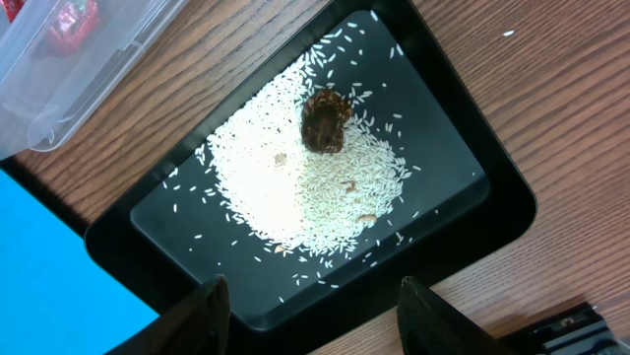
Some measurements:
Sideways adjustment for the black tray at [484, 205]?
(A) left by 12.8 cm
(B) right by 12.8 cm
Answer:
(B) right by 12.8 cm
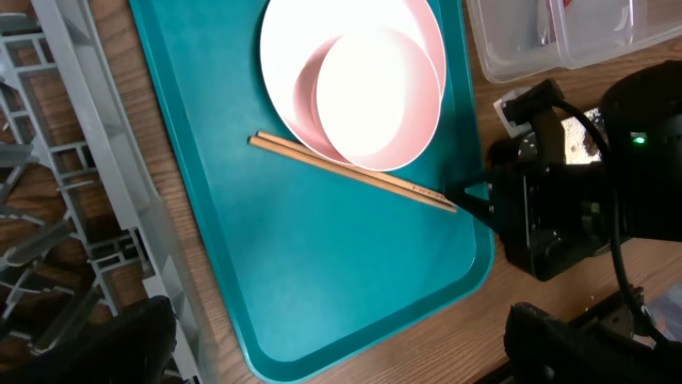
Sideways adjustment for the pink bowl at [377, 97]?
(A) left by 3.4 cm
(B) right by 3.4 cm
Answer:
(B) right by 3.4 cm
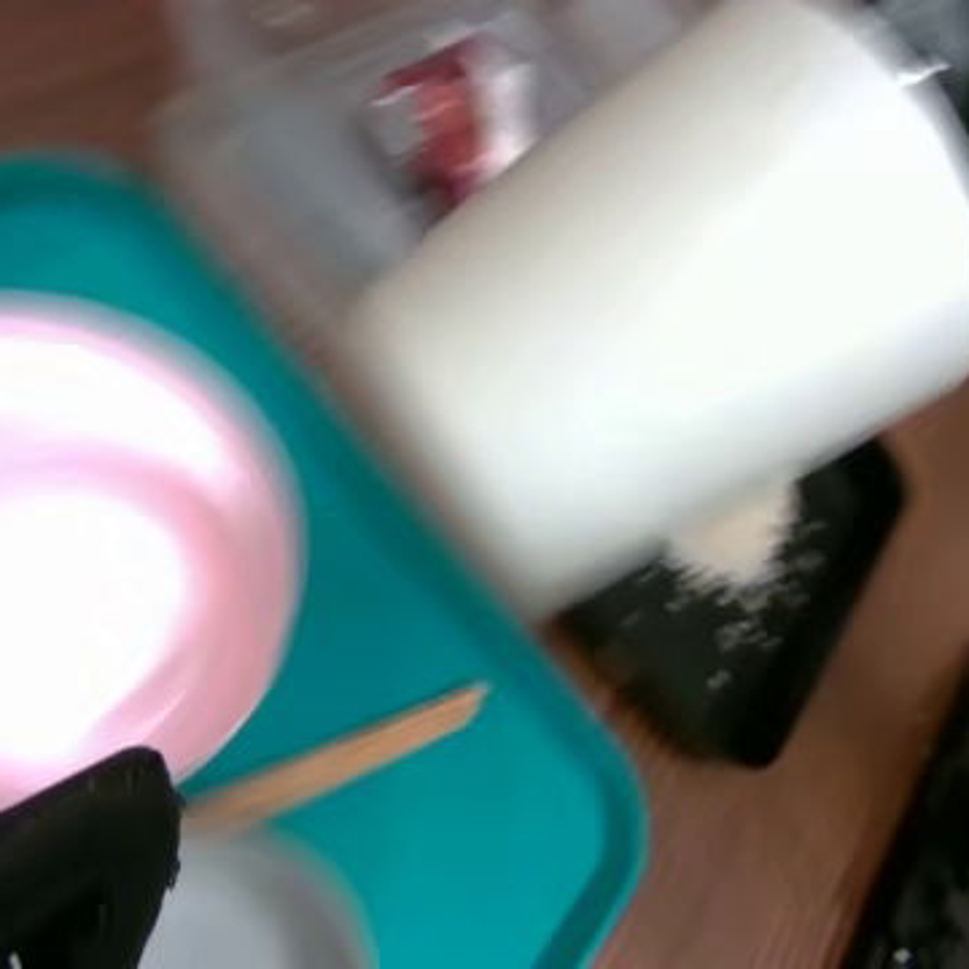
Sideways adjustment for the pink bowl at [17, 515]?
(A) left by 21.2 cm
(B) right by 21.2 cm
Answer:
(A) left by 21.2 cm
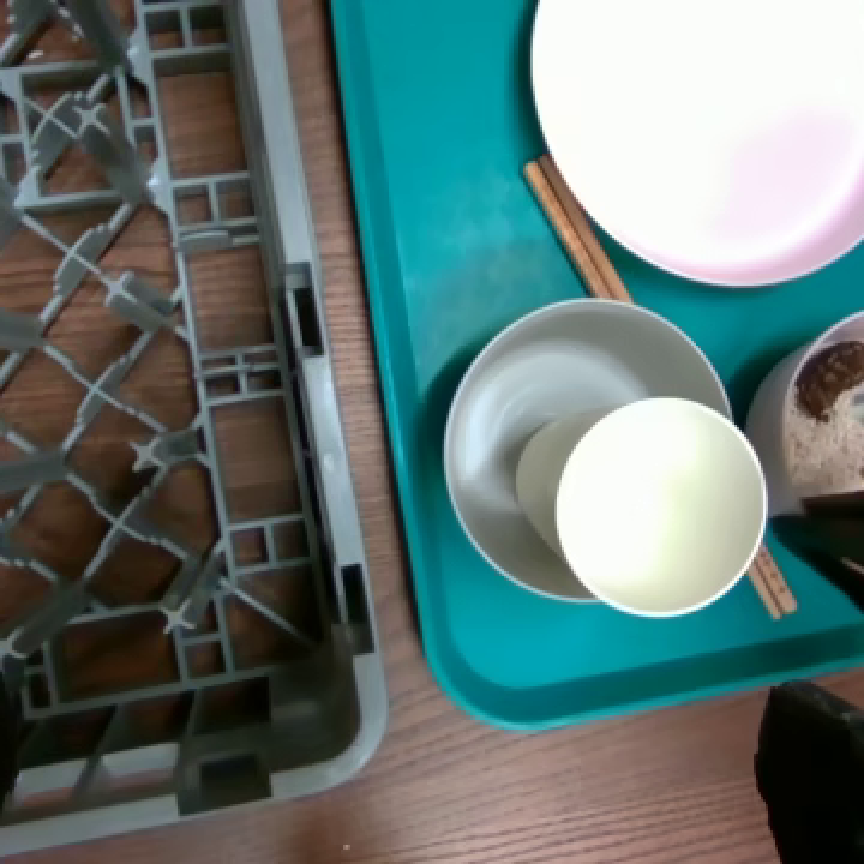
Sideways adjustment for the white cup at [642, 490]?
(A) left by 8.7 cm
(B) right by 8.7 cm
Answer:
(B) right by 8.7 cm
